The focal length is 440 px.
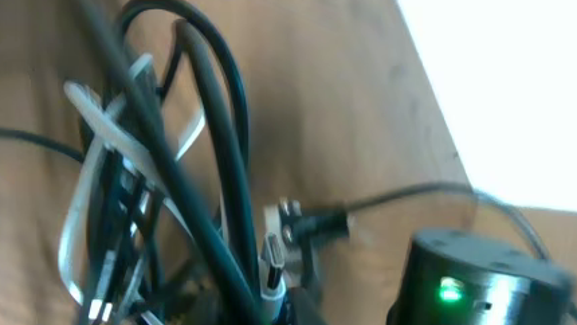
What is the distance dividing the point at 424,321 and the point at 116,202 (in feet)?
0.583

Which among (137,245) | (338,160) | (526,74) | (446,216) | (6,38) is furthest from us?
(446,216)

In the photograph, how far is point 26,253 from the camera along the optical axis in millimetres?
231

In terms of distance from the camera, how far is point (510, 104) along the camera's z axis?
2.330 ft

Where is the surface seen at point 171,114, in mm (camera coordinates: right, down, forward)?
(-84, -34, 305)

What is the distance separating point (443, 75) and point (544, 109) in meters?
0.159

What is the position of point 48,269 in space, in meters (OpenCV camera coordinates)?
(-0.139, 0.062, 0.242)

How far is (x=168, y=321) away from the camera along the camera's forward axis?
10.73 inches

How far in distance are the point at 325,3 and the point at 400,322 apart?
34.7 centimetres

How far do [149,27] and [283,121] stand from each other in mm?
165

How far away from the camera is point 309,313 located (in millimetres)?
81

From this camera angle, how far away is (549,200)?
92.6 centimetres

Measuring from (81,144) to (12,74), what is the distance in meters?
0.054

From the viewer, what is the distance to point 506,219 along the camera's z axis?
99.4 centimetres

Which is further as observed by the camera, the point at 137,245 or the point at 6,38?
the point at 137,245

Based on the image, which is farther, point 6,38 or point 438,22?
point 438,22

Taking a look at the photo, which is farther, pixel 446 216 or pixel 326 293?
pixel 446 216

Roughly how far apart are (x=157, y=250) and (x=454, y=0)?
1.618 ft

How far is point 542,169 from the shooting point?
84.0 centimetres

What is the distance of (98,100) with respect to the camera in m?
0.257

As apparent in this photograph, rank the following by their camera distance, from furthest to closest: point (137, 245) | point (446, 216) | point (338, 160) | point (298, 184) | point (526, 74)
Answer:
1. point (446, 216)
2. point (526, 74)
3. point (338, 160)
4. point (298, 184)
5. point (137, 245)

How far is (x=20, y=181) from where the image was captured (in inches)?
8.89

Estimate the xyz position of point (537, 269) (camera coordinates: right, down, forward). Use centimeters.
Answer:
(11.1, 4.8, 20.4)
